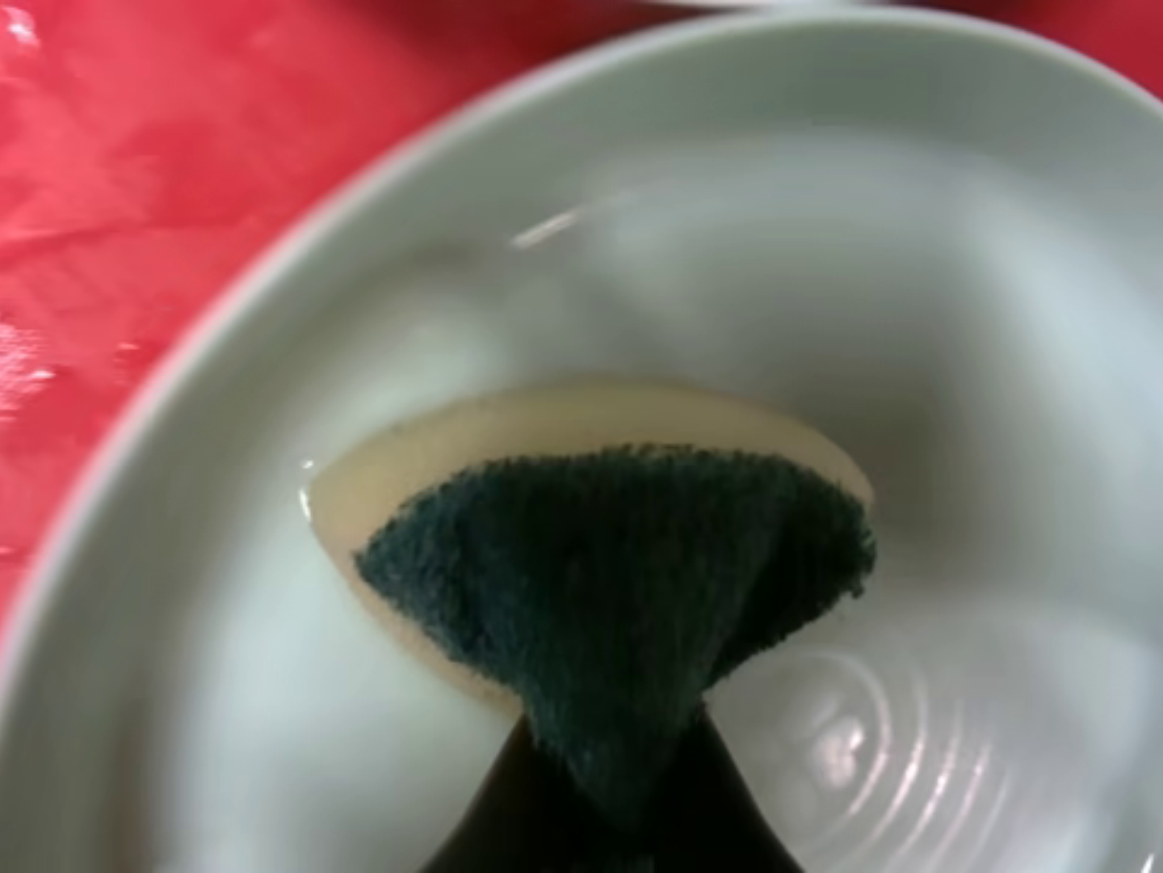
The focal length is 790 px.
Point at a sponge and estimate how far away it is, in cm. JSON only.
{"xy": [599, 532], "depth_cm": 7.2}
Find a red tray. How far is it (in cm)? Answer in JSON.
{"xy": [93, 141], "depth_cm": 7.4}
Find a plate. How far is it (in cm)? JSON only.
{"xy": [856, 217], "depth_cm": 9.8}
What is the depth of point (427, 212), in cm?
8.1
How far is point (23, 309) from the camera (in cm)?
7.4
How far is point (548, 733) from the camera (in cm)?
7.4
